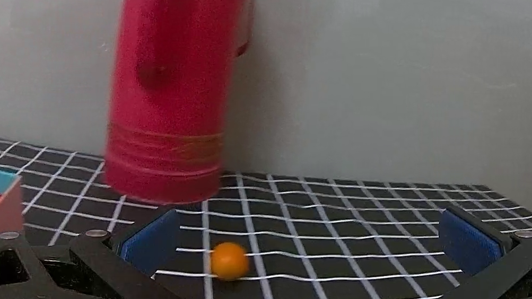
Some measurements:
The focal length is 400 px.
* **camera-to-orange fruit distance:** 28.1 cm.
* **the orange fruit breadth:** 3.0 cm.
